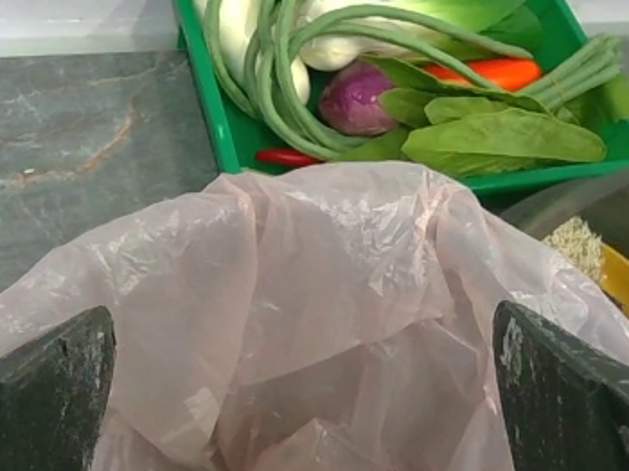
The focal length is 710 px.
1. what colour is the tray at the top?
green
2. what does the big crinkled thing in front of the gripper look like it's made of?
It looks like thin, translucent plastic film.
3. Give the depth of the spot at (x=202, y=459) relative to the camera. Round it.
14 inches
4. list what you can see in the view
plastic bag, tray, long beans, leafy greens, purple round vegetable, carrot-like item, red chili-like item, bowl with pale grainy stuff, gripper fingers, grey surface
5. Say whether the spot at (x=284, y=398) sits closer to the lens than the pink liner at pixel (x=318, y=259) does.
no
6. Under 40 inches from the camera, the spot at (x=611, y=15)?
yes
